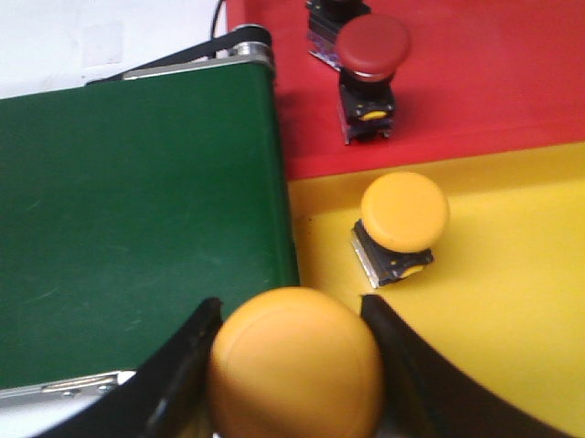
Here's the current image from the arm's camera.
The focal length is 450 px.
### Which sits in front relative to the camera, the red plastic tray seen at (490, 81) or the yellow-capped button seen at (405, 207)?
Going with the yellow-capped button.

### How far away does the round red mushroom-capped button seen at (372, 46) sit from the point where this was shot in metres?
Depth: 0.230 meters.

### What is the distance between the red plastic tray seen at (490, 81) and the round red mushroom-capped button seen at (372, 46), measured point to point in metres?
My estimate is 0.124 meters.

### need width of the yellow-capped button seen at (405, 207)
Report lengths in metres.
Maybe 0.038 meters.

